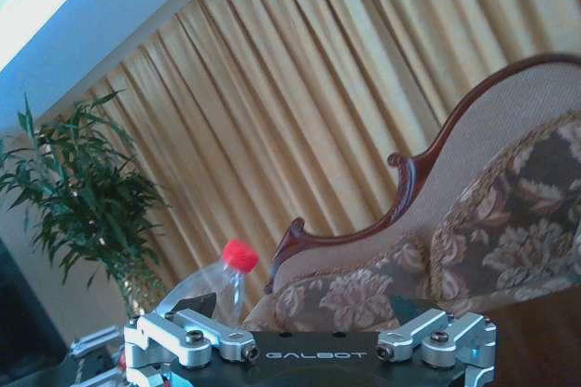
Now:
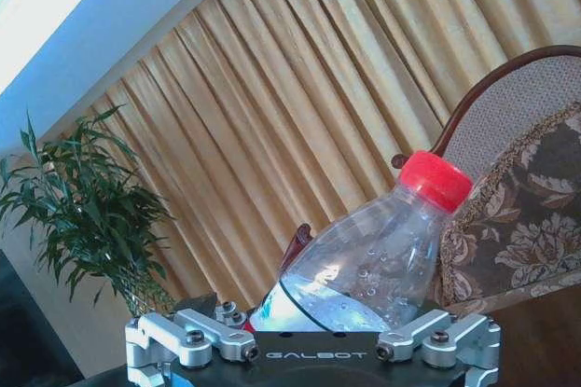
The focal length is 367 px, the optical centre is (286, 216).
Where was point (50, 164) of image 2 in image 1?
[47, 147]
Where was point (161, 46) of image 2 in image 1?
[162, 31]
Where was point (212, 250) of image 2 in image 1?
[206, 239]
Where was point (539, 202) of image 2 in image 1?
[528, 207]
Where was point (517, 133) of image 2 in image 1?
[511, 139]
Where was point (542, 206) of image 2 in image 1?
[531, 211]
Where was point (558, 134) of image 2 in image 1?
[550, 142]
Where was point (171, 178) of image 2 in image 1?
[167, 165]
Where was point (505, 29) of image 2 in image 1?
[507, 32]
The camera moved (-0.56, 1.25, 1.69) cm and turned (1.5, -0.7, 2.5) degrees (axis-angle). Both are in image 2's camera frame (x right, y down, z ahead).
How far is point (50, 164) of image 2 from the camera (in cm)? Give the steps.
In image 1: (47, 147)
Lens distortion: small
Corrected for the turn = (47, 147) rotated by (-1.5, 0.7, -2.5) degrees = (52, 168)
Parallax in y = 168 − 164 = 4 px, too small to triangulate
Estimated depth ≈ 202.2 cm
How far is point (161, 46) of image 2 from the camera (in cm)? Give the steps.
In image 1: (162, 31)
Lens distortion: small
Corrected for the turn = (162, 31) rotated by (-1.5, 0.7, -2.5) degrees = (161, 49)
Parallax in y = 49 − 46 = 3 px, too small to triangulate
Estimated depth ≈ 236.2 cm
